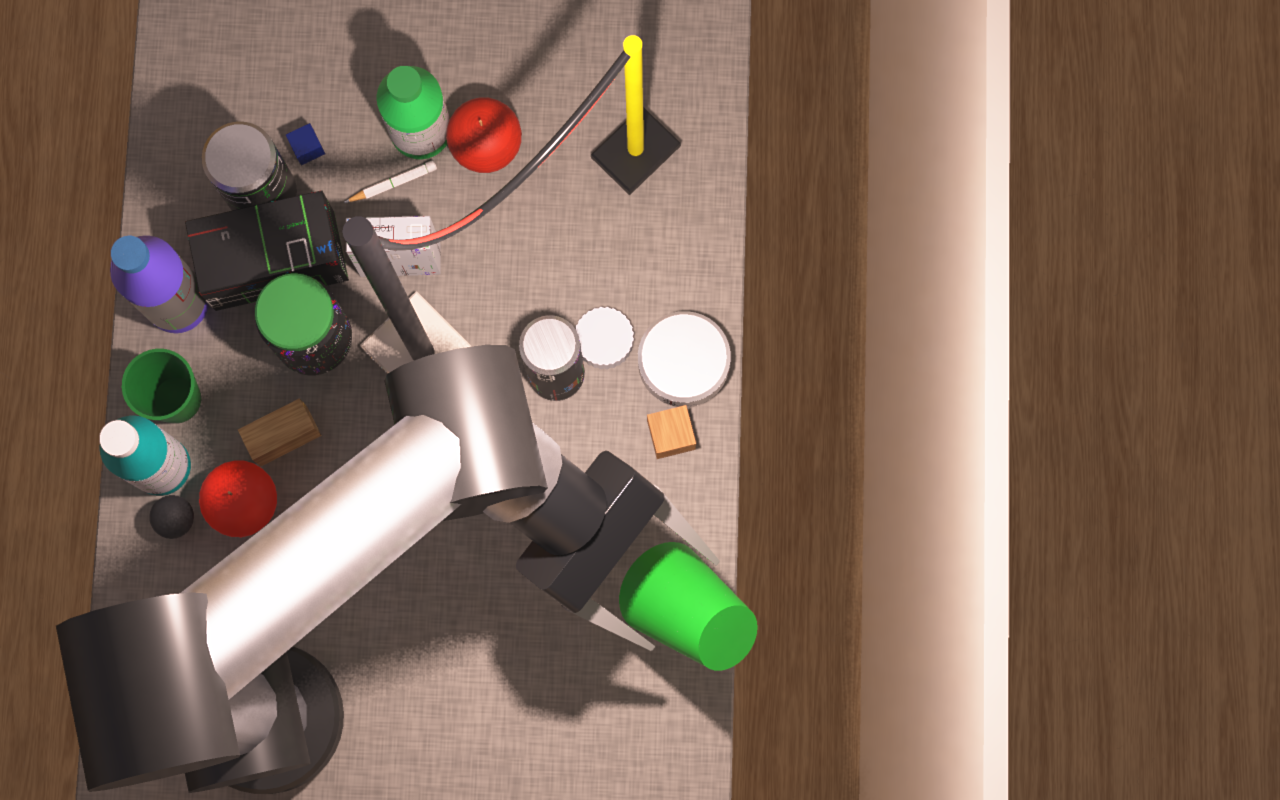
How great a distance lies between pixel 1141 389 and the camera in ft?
9.520

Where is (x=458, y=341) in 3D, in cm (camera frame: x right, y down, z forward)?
(-16.8, -5.4, 196.7)

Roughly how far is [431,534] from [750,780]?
0.999 m

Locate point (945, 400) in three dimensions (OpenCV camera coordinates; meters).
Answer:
(0.296, 0.000, 2.065)

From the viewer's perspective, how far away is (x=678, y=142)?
200.1cm

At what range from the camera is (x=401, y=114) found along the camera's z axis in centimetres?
190.8

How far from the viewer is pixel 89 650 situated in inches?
54.73

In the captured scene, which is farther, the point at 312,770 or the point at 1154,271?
the point at 1154,271

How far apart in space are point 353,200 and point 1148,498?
1.334 meters

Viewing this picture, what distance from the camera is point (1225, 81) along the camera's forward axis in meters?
2.979

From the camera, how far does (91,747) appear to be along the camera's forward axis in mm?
1387

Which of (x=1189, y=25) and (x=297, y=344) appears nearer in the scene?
(x=297, y=344)

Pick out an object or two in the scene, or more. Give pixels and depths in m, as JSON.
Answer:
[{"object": "can", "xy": [684, 359], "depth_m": 1.942}]

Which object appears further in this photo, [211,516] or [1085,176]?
[1085,176]

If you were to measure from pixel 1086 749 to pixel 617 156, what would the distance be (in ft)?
4.044

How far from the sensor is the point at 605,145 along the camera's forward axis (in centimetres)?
200.0

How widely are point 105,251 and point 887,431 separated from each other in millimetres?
1126

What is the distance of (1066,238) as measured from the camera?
115.75 inches
